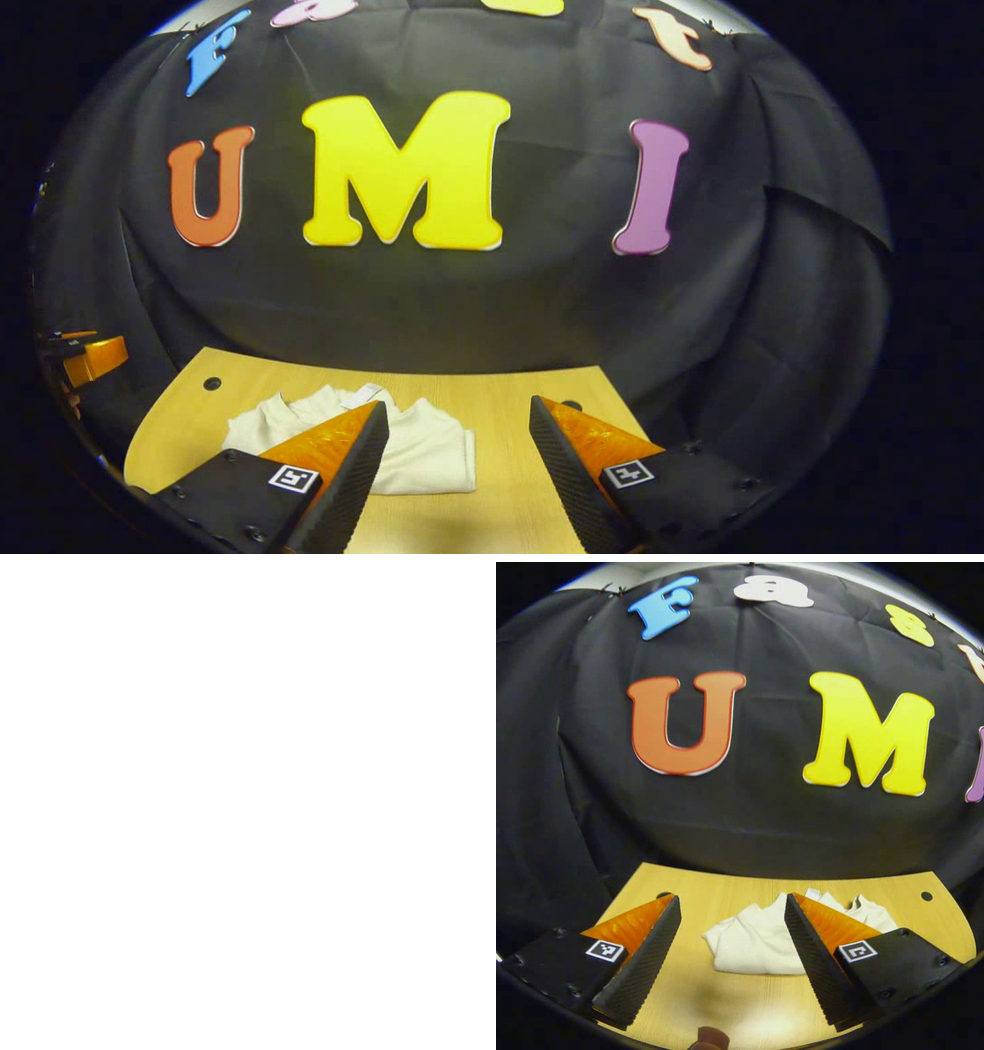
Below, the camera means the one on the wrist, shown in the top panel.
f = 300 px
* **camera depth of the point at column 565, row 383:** 676 millimeters
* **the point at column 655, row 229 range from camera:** 541 millimeters
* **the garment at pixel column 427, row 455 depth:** 411 millimeters
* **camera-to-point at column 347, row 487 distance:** 61 millimeters
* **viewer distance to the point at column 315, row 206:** 429 millimeters
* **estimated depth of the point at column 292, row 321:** 522 millimeters
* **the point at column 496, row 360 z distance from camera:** 632 millimeters
